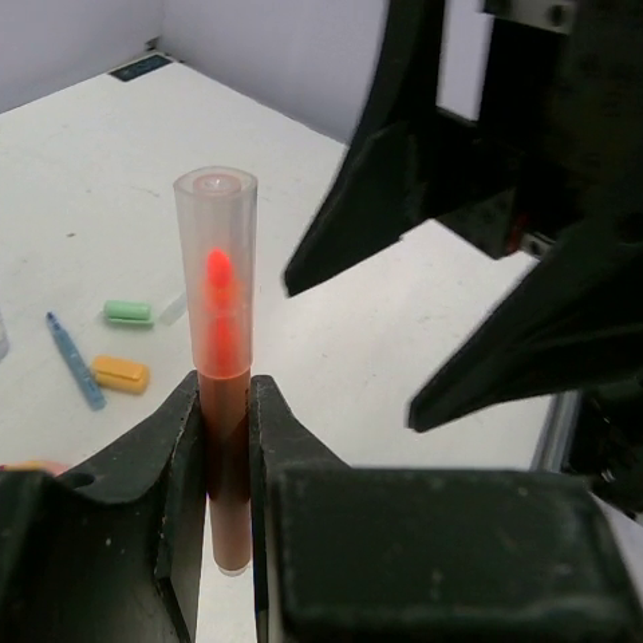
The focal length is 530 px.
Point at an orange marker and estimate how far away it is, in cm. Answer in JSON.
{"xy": [215, 197], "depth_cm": 8.5}
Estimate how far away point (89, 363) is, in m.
0.442
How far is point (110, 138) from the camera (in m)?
0.651
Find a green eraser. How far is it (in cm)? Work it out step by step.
Pixel: (117, 311)
Edges: (103, 311), (150, 311)
Size in the image = 150 − 103 = 47 px
Physical size ≈ 4.1 cm
Distance from the camera = focal length × physical size ÷ size in the image = 530 × 4.1 ÷ 47 = 46.2 cm
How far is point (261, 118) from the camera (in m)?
0.744
